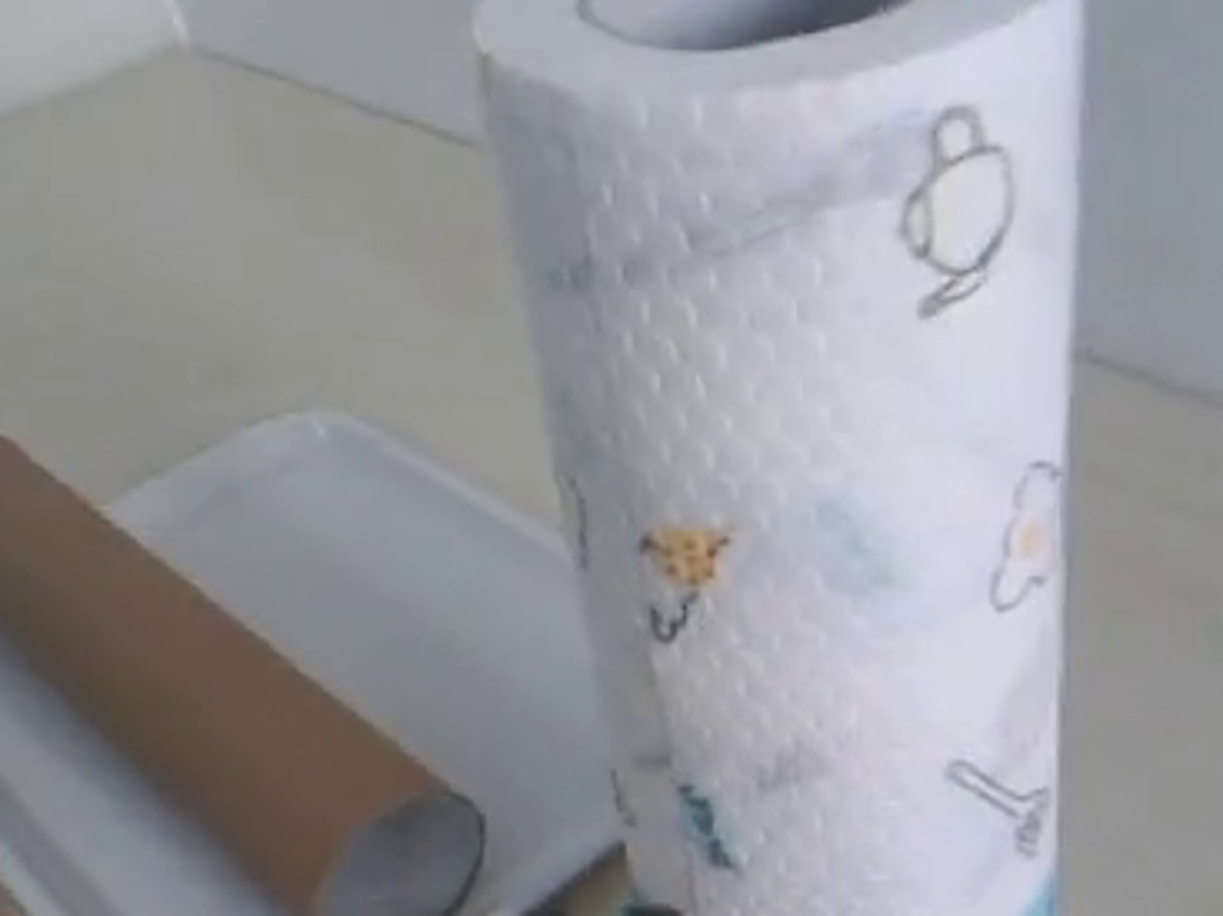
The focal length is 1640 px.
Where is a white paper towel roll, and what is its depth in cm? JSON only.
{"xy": [784, 114], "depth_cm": 19.9}
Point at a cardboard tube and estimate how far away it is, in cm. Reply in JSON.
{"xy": [318, 804], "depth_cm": 39.9}
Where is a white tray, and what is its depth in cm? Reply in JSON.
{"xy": [411, 594], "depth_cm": 53.8}
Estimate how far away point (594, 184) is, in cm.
21.3
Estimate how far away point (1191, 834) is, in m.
0.405
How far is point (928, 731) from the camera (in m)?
0.256
